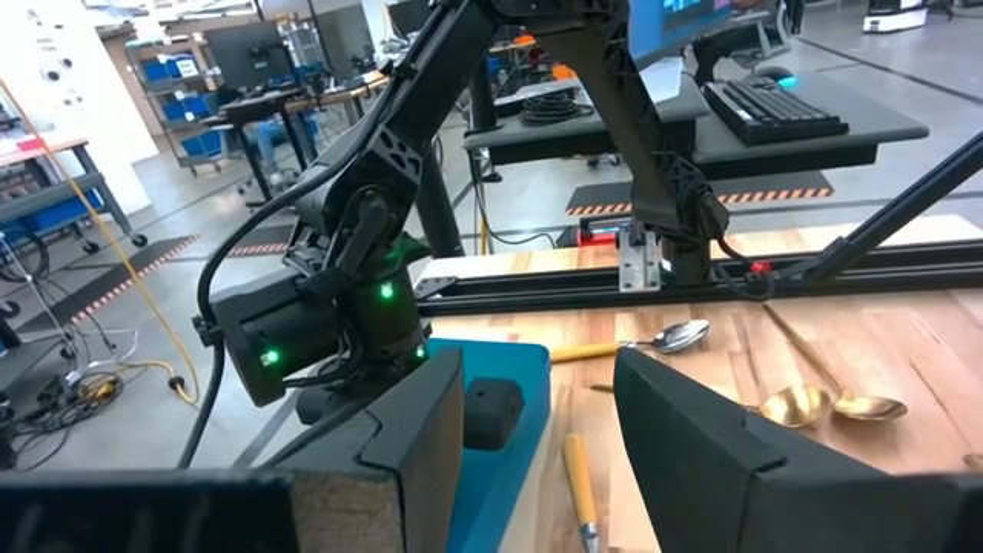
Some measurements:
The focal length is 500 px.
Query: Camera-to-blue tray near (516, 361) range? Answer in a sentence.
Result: The camera is separated from the blue tray near (516, 361) by 19.5 inches.
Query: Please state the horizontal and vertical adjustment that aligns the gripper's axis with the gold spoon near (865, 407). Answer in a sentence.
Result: To center the gold spoon near (865, 407) on the tool axis, the gripper moves 11.5 inches right and 7.1 inches down.
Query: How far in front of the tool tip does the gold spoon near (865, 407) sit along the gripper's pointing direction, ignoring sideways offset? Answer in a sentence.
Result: The along-axis distance from the fingertips to the gold spoon near (865, 407) works out to 9.8 inches.
